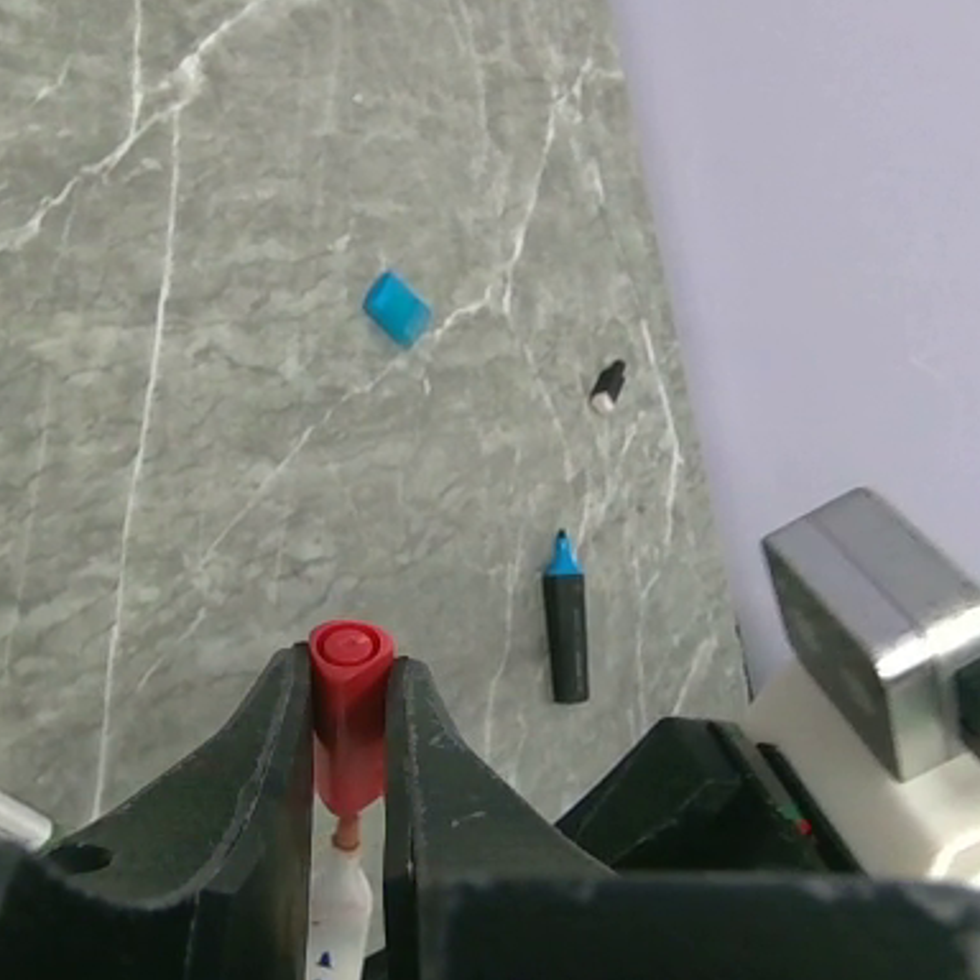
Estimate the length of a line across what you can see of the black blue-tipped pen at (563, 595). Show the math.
Real span ≈ 9.8 cm
Edges: (560, 532), (569, 702)
Span in the image = √((569 - 560)² + (702 - 532)²) = 170 px
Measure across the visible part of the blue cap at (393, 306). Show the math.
Real span ≈ 3.6 cm
Edges: (371, 284), (421, 335)
Span in the image = √((421 - 371)² + (335 - 284)²) = 71 px
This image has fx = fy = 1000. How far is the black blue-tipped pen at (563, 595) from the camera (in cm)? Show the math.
Depth = focal length × real span / span in the image = 1000 × 9.8 / 170 = 57.6 cm
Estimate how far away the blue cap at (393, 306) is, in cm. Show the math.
Depth = focal length × real span / span in the image = 1000 × 3.6 / 71 = 50.7 cm
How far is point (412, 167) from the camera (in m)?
0.542
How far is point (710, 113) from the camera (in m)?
0.707
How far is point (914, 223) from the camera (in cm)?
62.7
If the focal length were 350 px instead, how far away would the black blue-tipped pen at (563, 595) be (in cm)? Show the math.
Depth = focal length × real span / span in the image = 350 × 9.8 / 170 = 20.2 cm
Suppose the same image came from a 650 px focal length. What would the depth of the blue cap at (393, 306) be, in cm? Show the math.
Depth = focal length × real span / span in the image = 650 × 3.6 / 71 = 33.0 cm
